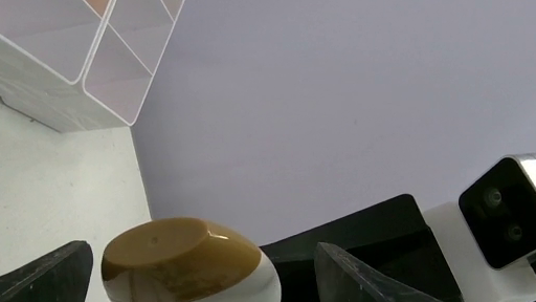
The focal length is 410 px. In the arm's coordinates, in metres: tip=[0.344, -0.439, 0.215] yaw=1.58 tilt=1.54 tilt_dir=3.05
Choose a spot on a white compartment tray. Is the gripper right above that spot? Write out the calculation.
White compartment tray: pixel (57, 44)
Going straight down, the gripper lands at: (201, 251)
Gap right in the image: about 0.017 m, ignoring height (the point only appears left of the landing spot because of the viewpoint)
Gap up in the image: about 0.189 m
Image right, in the arm's axes = (cos(yaw), sin(yaw)) = (cos(1.58), sin(1.58)) = (-0.009, 1.000)
Image up, in the arm's axes = (-sin(yaw), cos(yaw)) = (-1.000, -0.009)
Move = gap right * image right + gap up * image up = 0.017 * (-0.009, 1.000) + 0.189 * (-1.000, -0.009) = (-0.189, 0.015) m
Goal = tip + move = (0.344, -0.439) + (-0.189, 0.015) = (0.155, -0.424) m
Distance to move = sqrt((-0.189)^2 + 0.015^2) = 0.190 m
Lined up (within 0.02 m)? 0.190 >= 0.02, so no
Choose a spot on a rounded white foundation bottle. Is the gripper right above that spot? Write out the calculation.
Rounded white foundation bottle: pixel (187, 275)
Going straight down, the gripper lands at: (201, 251)
Gap right in the image: about -0.014 m
Gap up in the image: about -0.015 m
Image right, in the arm's axes = (cos(yaw), sin(yaw)) = (cos(1.58), sin(1.58)) = (-0.009, 1.000)
Image up, in the arm's axes = (-sin(yaw), cos(yaw)) = (-1.000, -0.009)
Move = gap right * image right + gap up * image up = -0.014 * (-0.009, 1.000) + (-0.015) * (-1.000, -0.009) = (0.015, -0.014) m
Goal = tip + move = (0.344, -0.439) + (0.015, -0.014) = (0.359, -0.453) m
Distance to move = sqrt(0.015^2 + (-0.014)^2) = 0.021 m
Lined up (within 0.02 m)? 0.021 >= 0.02, so no
